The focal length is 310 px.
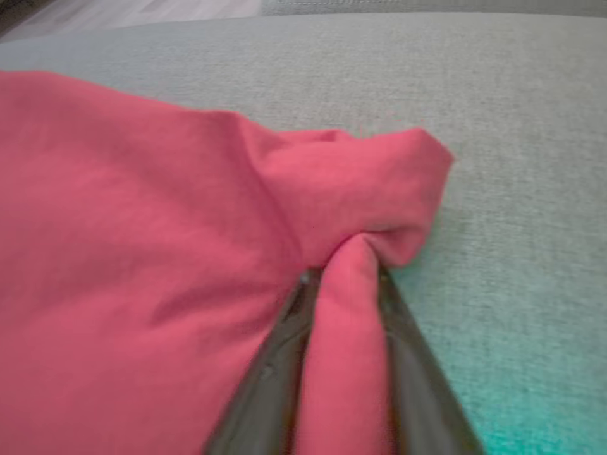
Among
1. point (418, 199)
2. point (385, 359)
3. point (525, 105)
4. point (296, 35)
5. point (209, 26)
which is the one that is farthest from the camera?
point (209, 26)

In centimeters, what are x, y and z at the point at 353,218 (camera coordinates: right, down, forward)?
(1.4, -0.2, 8.9)

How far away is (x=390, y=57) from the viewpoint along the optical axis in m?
0.181

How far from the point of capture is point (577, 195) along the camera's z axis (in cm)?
10.0

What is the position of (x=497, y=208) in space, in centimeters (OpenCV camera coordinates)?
(6.9, -0.7, 10.4)

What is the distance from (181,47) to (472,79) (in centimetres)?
20.3

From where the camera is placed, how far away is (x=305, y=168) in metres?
0.093

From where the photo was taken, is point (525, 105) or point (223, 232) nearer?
point (223, 232)

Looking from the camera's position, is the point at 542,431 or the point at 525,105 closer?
the point at 542,431

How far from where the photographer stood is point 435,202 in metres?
0.091

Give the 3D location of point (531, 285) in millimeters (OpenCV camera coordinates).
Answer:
(70, 17, 86)

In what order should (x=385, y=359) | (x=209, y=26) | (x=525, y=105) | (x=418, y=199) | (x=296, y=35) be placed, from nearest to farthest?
1. (x=385, y=359)
2. (x=418, y=199)
3. (x=525, y=105)
4. (x=296, y=35)
5. (x=209, y=26)

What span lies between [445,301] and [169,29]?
1.017ft

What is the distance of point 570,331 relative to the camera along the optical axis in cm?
7.7

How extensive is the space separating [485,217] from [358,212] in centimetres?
5.0

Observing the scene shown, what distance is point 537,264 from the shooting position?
0.294 ft

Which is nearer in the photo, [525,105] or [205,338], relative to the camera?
[205,338]

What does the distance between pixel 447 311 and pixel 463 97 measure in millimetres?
109

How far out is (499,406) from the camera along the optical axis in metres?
0.071

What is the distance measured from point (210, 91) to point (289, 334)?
162 mm

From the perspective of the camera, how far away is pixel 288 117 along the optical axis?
15.9 centimetres

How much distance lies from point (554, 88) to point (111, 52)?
0.306m

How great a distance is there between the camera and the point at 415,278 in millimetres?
96
